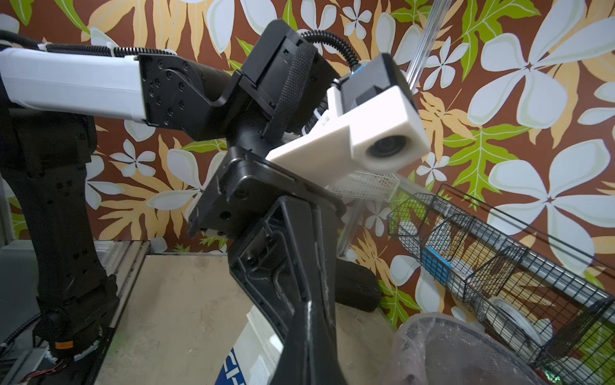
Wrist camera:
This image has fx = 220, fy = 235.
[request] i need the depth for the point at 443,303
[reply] 583 millimetres.
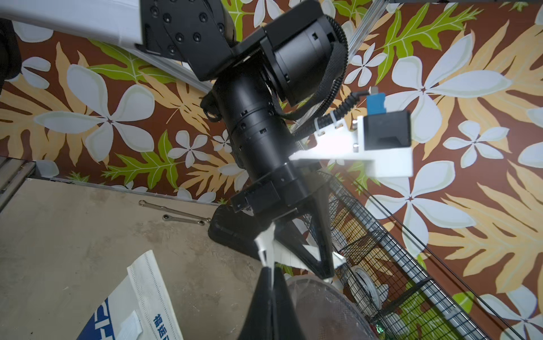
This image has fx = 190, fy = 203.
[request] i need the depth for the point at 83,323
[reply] 357 millimetres.
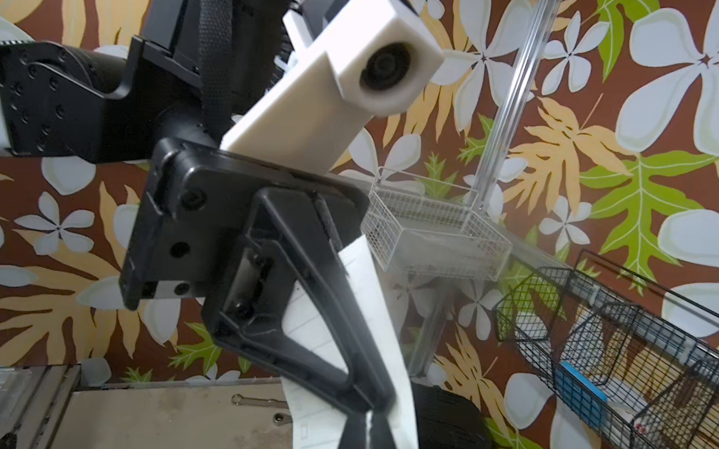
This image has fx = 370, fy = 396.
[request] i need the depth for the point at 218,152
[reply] 145 millimetres.
